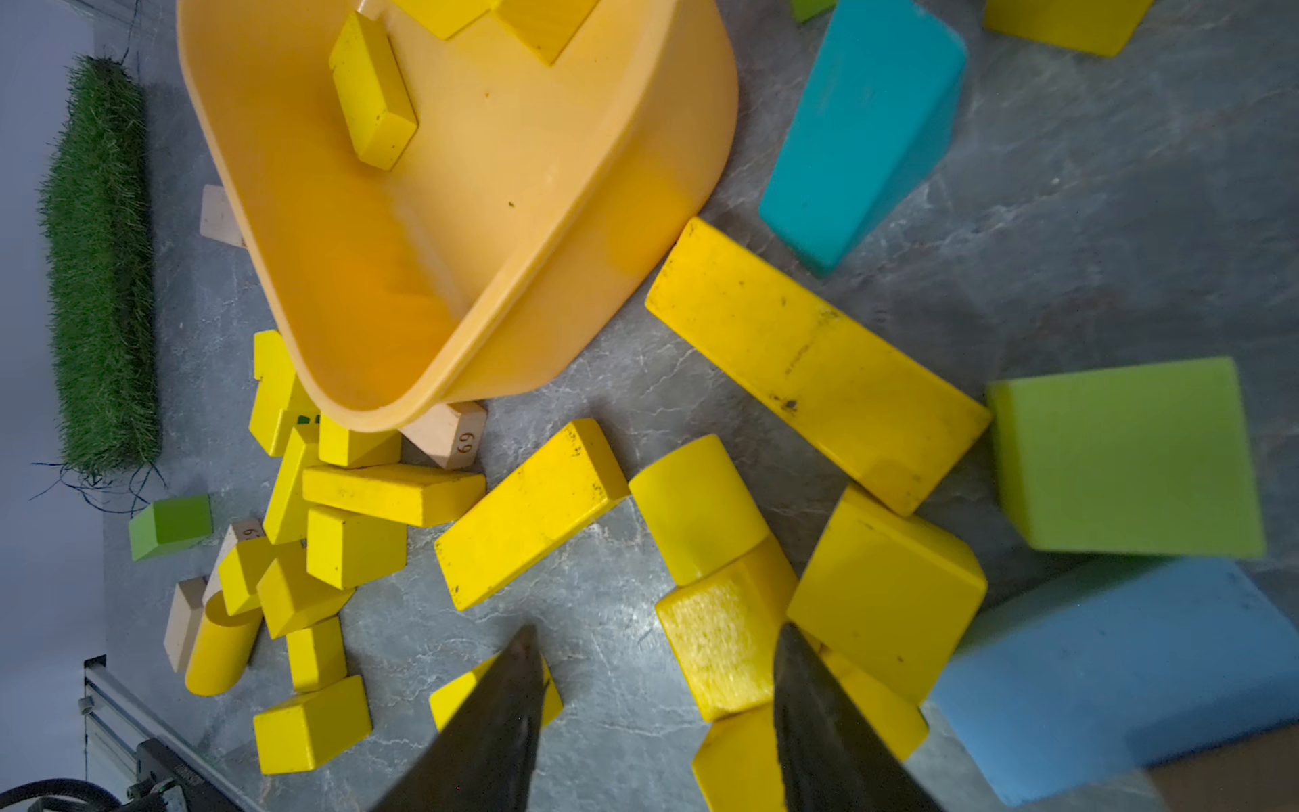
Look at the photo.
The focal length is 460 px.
### Which direction should the yellow cube @ column 570, row 483 be pushed, toward the camera or away from the camera, so it ends up the same distance from the lens as the light blue block @ column 868, row 139?
toward the camera

### Suppose the green block @ column 1125, row 469 gets packed so it sits right over the light blue block @ column 868, row 139. In the photo, does the green block @ column 1125, row 469 move right or left?
left

### With a depth crop keeping only points closer than some threshold, which of the green block @ column 1125, row 469 or the yellow cube @ column 570, row 483 could be kept while the other is removed?
the green block

### If the left and right halves of the photo were swapped, would the green block @ column 1125, row 469 end up in the left half?
yes

### Which direction would be a mistaken instruction for sliding from the light blue block @ column 868, row 139 over to the yellow cube @ column 570, row 483 in this image, left or right?
right

